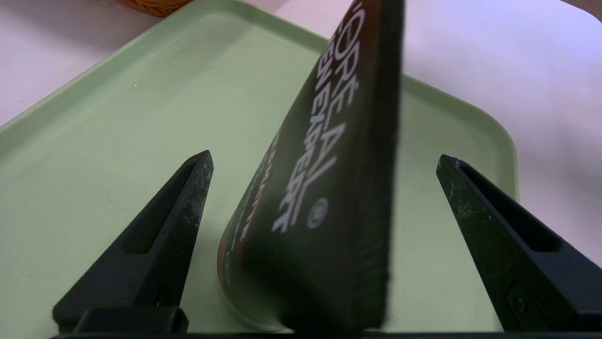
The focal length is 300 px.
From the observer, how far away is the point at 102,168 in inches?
6.12

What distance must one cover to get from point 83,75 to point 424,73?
259 mm

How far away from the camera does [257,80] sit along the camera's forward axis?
21.7 cm

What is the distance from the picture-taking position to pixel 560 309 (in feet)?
0.210

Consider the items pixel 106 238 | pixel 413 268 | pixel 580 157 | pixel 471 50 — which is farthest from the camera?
pixel 471 50

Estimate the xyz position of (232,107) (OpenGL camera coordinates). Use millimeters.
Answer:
(-44, 42, -198)

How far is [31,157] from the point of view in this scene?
150 mm

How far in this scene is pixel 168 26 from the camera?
21.9 cm

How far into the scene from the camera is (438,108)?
0.244 metres

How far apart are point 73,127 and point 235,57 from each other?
115 mm

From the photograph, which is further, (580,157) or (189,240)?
(580,157)

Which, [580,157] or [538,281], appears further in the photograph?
[580,157]

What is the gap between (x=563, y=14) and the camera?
0.436 m

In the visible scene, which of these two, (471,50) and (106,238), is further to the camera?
(471,50)

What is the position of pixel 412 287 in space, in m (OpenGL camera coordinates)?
(0.059, -0.060, -0.157)

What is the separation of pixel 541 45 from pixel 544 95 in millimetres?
109

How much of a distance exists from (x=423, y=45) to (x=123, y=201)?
294 mm

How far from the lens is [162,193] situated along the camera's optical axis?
93mm

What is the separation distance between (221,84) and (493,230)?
18.0cm

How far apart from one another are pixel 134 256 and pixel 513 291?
97mm

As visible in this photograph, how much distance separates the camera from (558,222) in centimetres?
20.7

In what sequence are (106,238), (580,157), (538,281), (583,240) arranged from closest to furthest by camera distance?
(538,281) < (106,238) < (583,240) < (580,157)

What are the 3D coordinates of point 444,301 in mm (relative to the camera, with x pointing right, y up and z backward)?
(75, -68, -157)
